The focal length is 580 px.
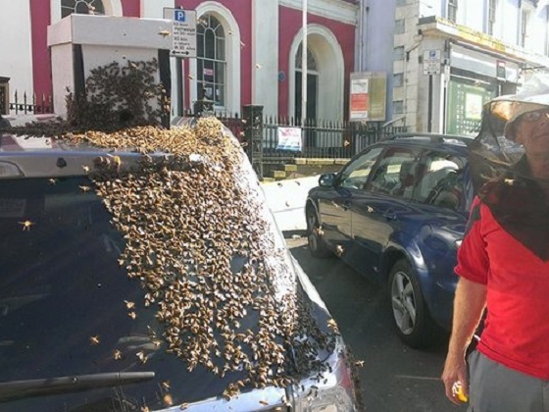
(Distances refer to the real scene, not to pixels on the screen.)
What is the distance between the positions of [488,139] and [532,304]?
671mm

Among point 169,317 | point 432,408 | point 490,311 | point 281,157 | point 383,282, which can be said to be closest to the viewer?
point 169,317

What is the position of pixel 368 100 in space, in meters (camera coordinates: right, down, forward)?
(3.06, -3.44, 18.81)

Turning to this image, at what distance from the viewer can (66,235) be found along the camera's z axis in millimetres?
2066

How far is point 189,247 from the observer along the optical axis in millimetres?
2090

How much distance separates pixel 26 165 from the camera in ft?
6.58

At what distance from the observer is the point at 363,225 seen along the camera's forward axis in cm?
576

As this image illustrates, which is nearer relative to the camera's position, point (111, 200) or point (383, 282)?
point (111, 200)

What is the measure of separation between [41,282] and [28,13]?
11244mm

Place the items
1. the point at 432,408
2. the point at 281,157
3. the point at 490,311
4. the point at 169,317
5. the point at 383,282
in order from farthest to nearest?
1. the point at 281,157
2. the point at 383,282
3. the point at 432,408
4. the point at 490,311
5. the point at 169,317

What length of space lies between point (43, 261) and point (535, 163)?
176cm

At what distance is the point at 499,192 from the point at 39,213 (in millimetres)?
1647

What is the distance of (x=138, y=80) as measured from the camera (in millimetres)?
2873

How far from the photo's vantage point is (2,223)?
2.03m

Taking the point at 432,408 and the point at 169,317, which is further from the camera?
the point at 432,408

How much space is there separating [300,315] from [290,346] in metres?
0.19

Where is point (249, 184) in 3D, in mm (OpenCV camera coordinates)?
(-107, -91, 2501)

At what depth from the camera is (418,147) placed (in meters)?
5.31

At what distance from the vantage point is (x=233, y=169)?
97.4 inches

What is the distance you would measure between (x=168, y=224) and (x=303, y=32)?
15.3m

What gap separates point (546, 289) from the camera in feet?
6.51

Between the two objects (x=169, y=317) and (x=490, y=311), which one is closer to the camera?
(x=169, y=317)

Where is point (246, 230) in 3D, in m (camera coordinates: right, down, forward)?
(-0.11, 0.09, 2.27)
